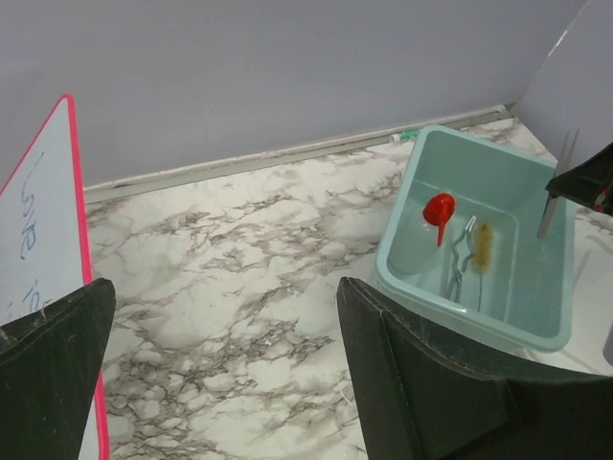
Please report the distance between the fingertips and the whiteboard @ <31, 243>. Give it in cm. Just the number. 37.7
